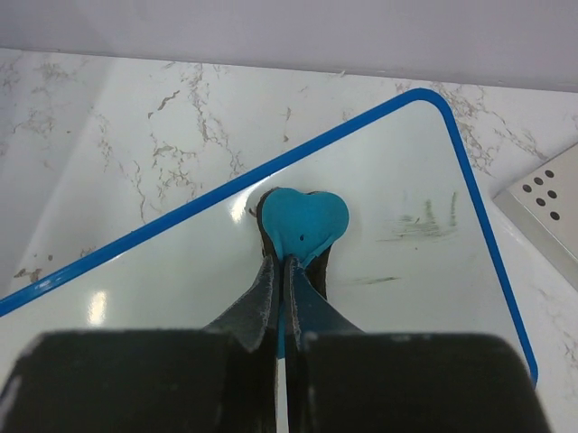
Question: Say the depth of the spot at (284,42). (in mm)
Answer: 355

Question: I want the one farther from the camera, the teal heart-shaped eraser at (302,220) or the spot at (171,140).
Answer: spot at (171,140)

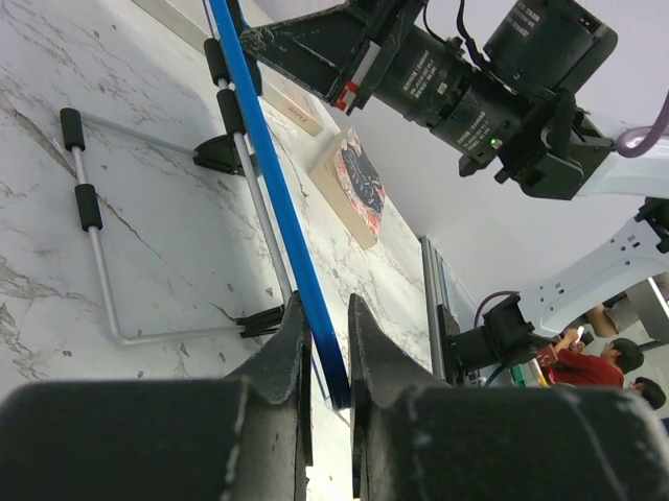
Question: Say the depth of the spot at (455,158). (in mm)
Answer: 796

Question: I want the one farther from the camera, the spot at (15,248) or the small patterned card at (353,186).
Answer: small patterned card at (353,186)

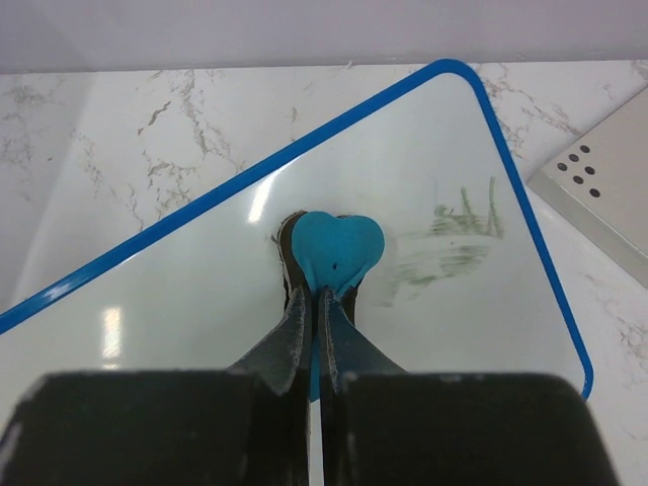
Question: Say the depth of the blue heart-shaped eraser at (332,246). (in mm)
Answer: 144

Question: I want the one farther from the camera, the spot at (335,315) or the spot at (578,278).
Answer: spot at (578,278)

